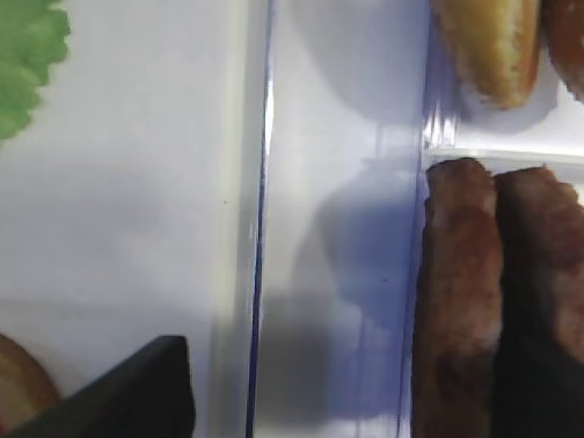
Does the hand's line of travel pass the meat patty at column 458, row 306 at a distance of 1 cm or less?
No.
